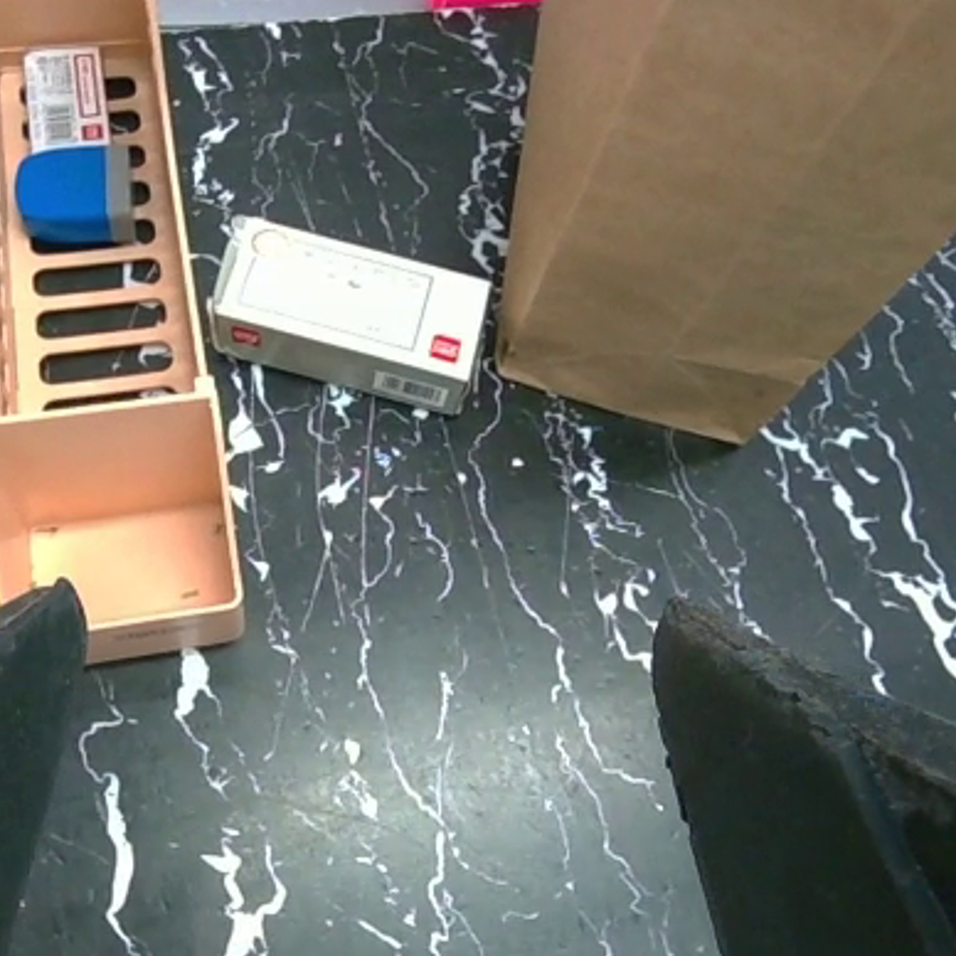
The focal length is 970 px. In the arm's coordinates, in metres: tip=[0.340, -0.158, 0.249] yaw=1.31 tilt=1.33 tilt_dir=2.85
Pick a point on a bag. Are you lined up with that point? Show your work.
Bag: pixel (789, 89)
Spot straight below the gripper: (299, 822)
Error right in the image ≈ 0.128 m
Error up in the image ≈ 0.181 m
Image right, in the arm's axes = (cos(yaw), sin(yaw)) = (cos(1.31), sin(1.31)) = (0.258, 0.966)
Image up, in the arm's axes = (-sin(yaw), cos(yaw)) = (-0.966, 0.258)
Move = error right × image right + error up × image up = 0.128 × (0.258, 0.966) + 0.181 × (-0.966, 0.258) = (-0.142, 0.170) m
Goal = tip + move = (0.340, -0.158) + (-0.142, 0.170) = (0.198, 0.012) m
Length of the move = √((-0.142)² + 0.170²) = 0.222 m
Lined up (within 0.02 m)? 0.222 ≥ 0.02, so no
